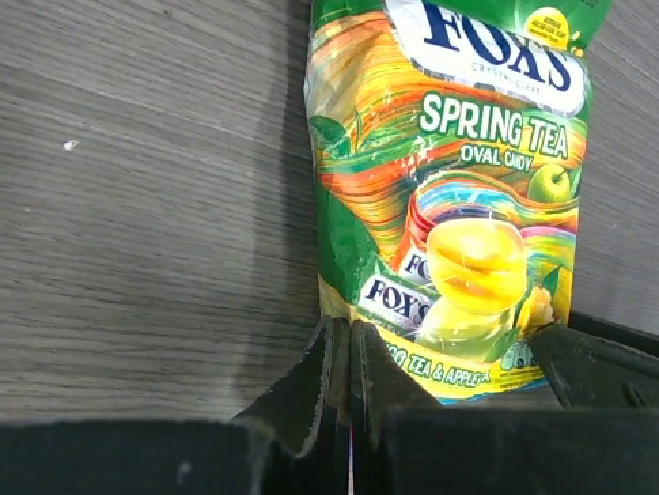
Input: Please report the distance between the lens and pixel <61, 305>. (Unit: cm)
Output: 13.6 centimeters
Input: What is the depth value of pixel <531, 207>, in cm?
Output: 18.3 centimeters
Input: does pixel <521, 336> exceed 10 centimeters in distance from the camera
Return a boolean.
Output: true
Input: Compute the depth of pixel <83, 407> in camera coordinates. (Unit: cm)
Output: 14.0 centimeters
